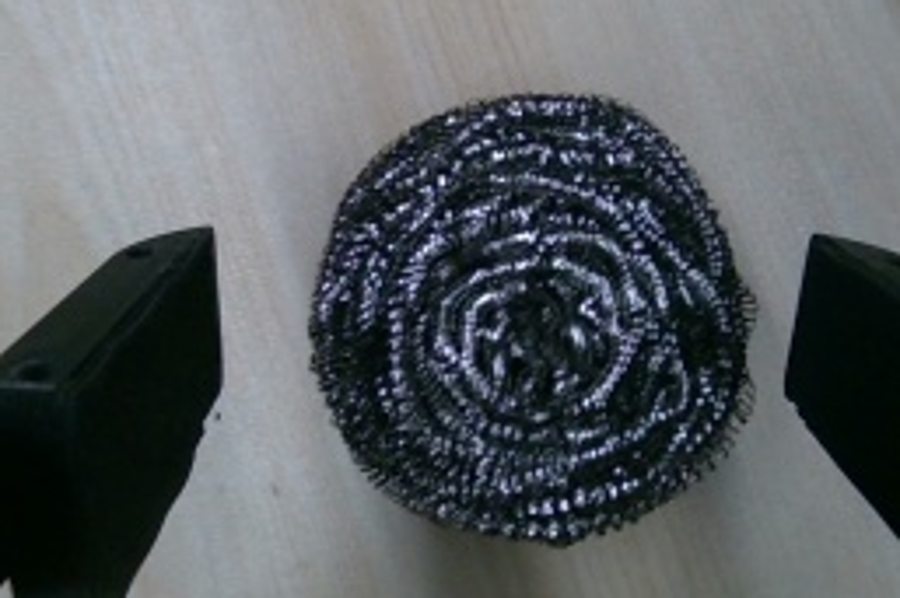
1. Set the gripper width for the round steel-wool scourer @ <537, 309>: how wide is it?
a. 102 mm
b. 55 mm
b
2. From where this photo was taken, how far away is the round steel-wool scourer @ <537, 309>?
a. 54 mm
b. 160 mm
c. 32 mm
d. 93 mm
d
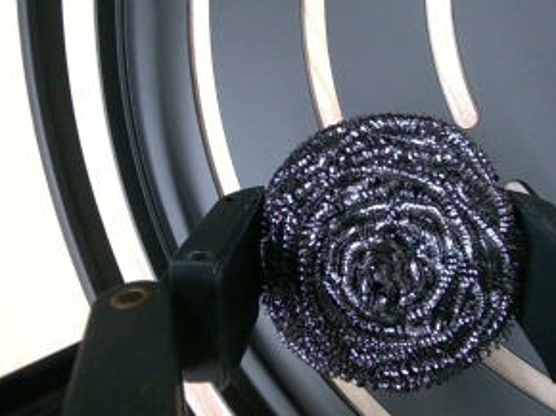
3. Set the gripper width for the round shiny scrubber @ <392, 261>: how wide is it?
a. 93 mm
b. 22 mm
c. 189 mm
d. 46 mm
d
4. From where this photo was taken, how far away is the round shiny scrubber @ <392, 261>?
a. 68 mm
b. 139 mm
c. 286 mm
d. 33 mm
a
